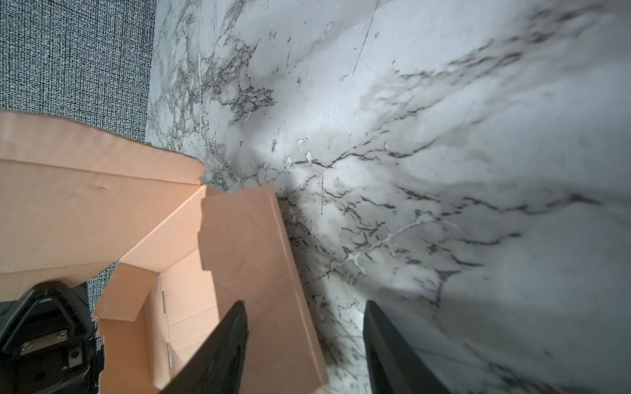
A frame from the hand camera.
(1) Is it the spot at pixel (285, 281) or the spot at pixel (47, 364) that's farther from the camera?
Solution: The spot at pixel (47, 364).
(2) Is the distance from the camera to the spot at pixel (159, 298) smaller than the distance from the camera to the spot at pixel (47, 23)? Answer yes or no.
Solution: Yes.
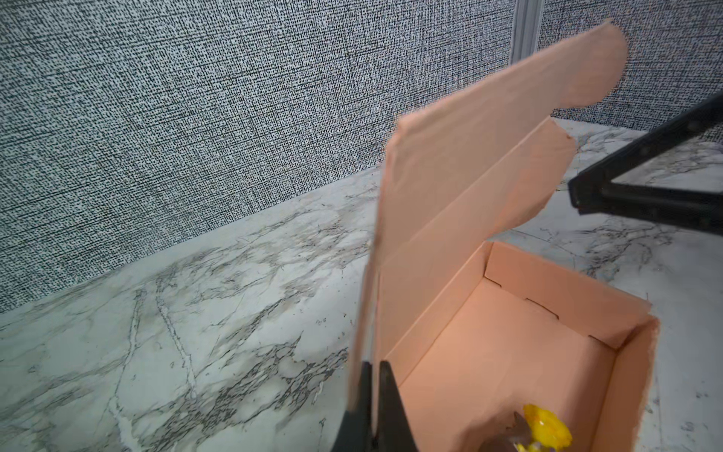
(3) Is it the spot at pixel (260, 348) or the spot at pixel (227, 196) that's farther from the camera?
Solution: The spot at pixel (227, 196).
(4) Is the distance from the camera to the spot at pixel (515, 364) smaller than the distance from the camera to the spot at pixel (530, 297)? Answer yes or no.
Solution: Yes.
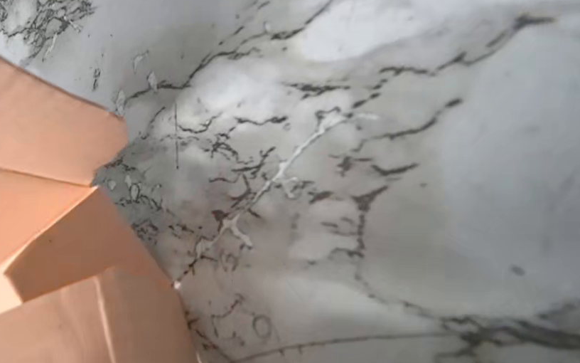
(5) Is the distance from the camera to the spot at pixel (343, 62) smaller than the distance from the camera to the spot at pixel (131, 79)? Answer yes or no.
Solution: Yes.
